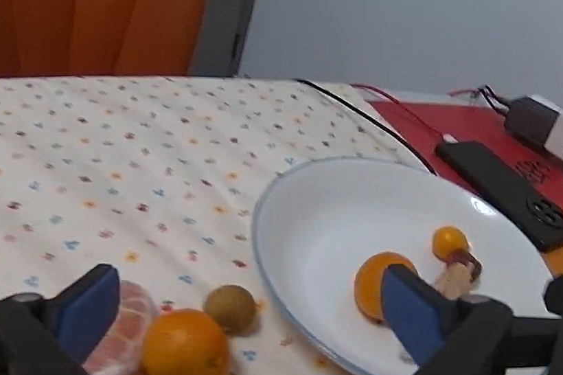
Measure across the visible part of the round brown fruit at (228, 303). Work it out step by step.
True size ~ 2.9 cm
Edge pixels: (214, 289), (252, 328)
Apparent size = sqrt((252 - 214)**2 + (328 - 289)**2) = 54 px
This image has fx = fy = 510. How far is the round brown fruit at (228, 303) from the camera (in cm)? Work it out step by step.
Depth = focal length * true size / apparent size = 510 * 2.9 / 54 = 27.4 cm
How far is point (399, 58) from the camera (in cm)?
123.6
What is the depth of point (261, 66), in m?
1.964
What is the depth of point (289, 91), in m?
0.549
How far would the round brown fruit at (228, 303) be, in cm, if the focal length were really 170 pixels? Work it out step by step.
Depth = focal length * true size / apparent size = 170 * 2.9 / 54 = 9.1 cm
